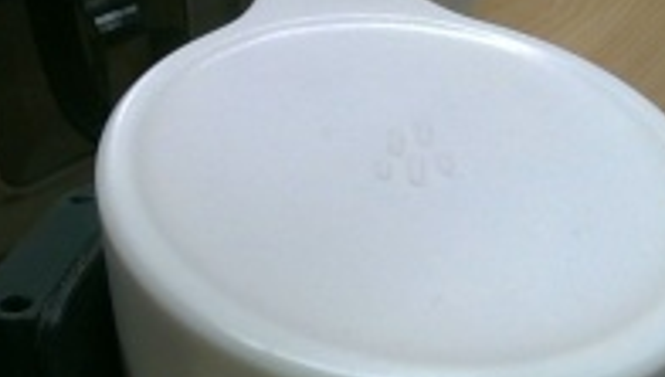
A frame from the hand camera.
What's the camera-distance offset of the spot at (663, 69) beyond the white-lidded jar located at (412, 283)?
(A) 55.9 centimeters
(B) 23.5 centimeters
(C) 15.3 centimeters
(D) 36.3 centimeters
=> (D) 36.3 centimeters
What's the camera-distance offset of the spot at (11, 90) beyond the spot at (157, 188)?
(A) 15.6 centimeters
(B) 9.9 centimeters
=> (A) 15.6 centimeters
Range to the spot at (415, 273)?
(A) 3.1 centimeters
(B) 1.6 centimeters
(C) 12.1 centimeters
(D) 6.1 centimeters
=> (D) 6.1 centimeters
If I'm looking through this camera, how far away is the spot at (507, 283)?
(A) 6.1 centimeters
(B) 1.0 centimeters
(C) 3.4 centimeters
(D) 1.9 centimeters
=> (A) 6.1 centimeters
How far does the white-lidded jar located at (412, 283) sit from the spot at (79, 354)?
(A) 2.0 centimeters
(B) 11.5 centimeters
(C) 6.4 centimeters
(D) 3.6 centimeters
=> (D) 3.6 centimeters
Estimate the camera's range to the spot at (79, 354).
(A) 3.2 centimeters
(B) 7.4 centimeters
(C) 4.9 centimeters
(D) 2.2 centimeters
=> (B) 7.4 centimeters
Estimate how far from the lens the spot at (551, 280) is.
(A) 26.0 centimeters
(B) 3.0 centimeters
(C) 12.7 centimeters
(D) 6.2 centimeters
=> (D) 6.2 centimeters
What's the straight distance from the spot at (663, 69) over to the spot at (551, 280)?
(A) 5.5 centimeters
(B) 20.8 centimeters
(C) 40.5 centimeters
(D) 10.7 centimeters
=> (C) 40.5 centimeters
